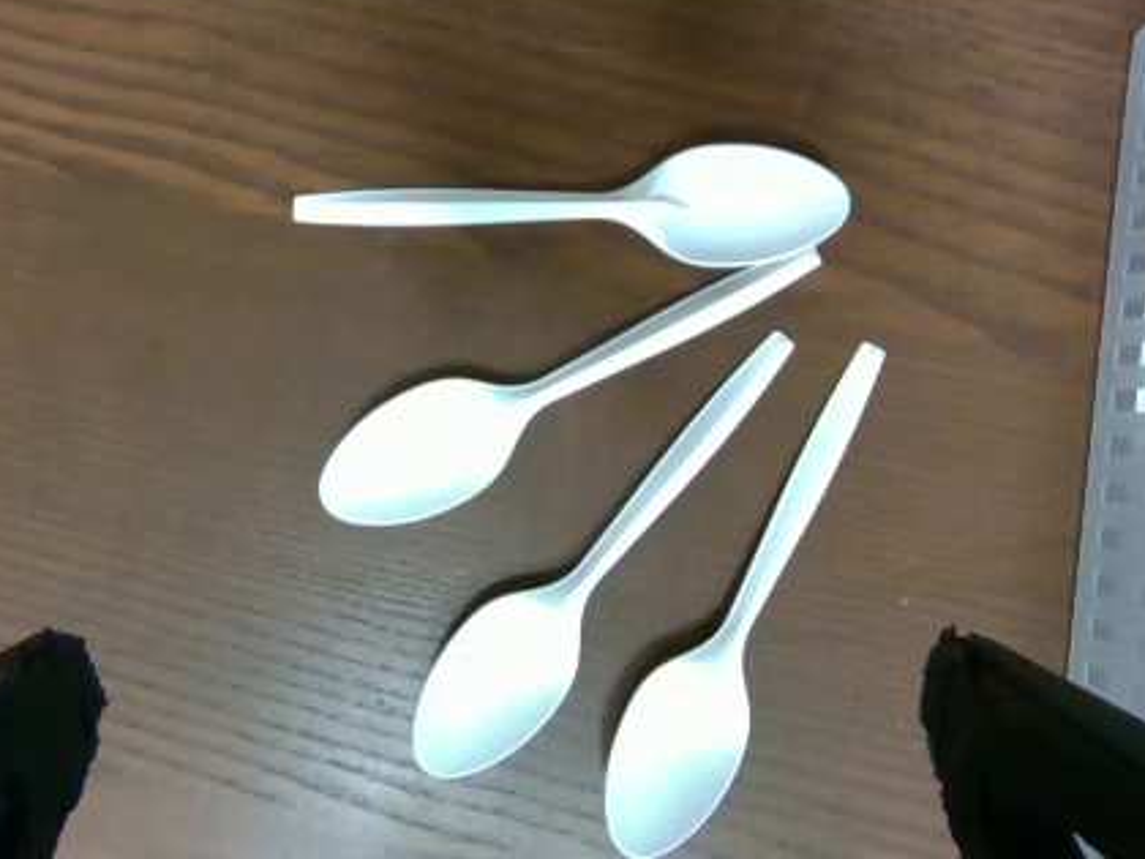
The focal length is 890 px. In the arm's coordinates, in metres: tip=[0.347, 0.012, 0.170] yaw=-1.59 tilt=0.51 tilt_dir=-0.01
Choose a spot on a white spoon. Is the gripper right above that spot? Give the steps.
White spoon: pixel (740, 203)
Spot straight below the gripper: (497, 511)
Offset right in the image ≈ 0.073 m
Offset up in the image ≈ 0.095 m
Image right, in the arm's axes = (cos(yaw), sin(yaw)) = (cos(-1.59), sin(-1.59)) = (-0.019, -1.000)
Image up, in the arm's axes = (-sin(yaw), cos(yaw)) = (1.000, -0.019)
Move = offset right · image right + offset up · image up = 0.073 · (-0.019, -1.000) + 0.095 · (1.000, -0.019) = (0.094, -0.075) m
Goal = tip + move = (0.347, 0.012) + (0.094, -0.075) = (0.441, -0.063) m
Distance to move = √(0.094² + (-0.075)²) = 0.120 m
Lined up (within 0.02 m)? 0.120 ≥ 0.02, so no
